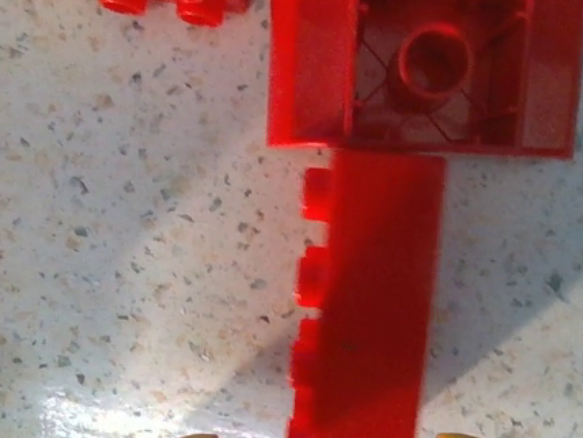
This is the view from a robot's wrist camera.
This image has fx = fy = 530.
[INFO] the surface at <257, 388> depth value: 12.4 centimeters
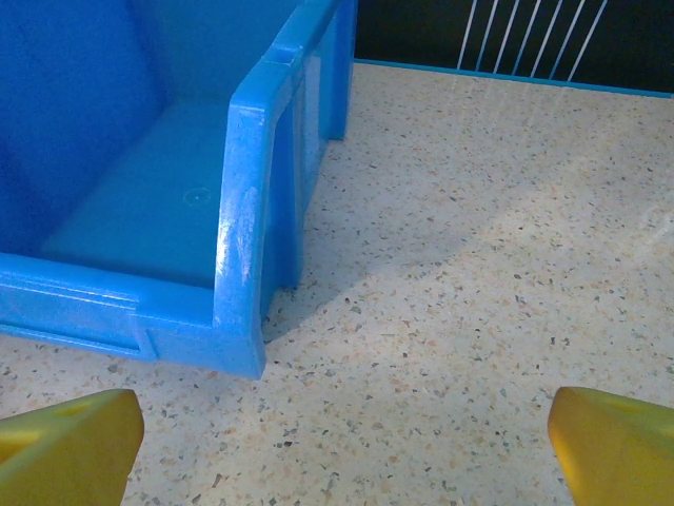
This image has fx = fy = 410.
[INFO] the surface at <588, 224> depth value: 25.2 centimeters
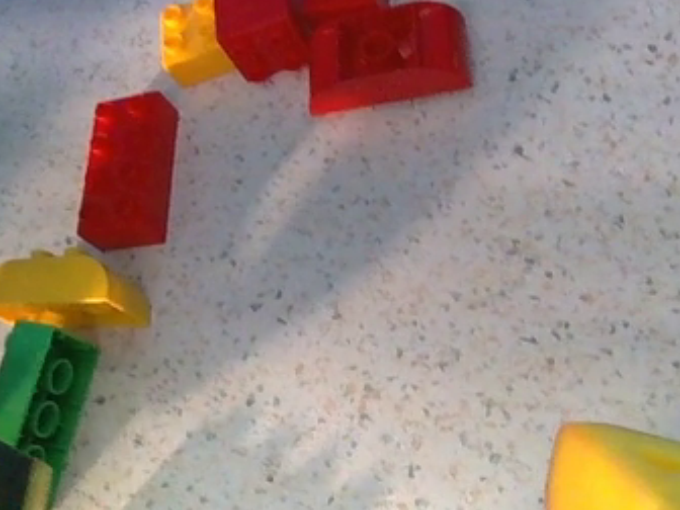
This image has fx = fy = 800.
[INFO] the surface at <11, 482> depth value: 23.5 centimeters
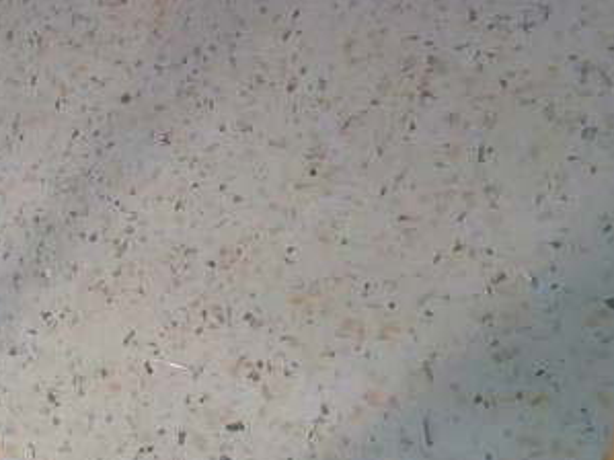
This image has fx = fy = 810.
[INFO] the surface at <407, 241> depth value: 20.9 centimeters
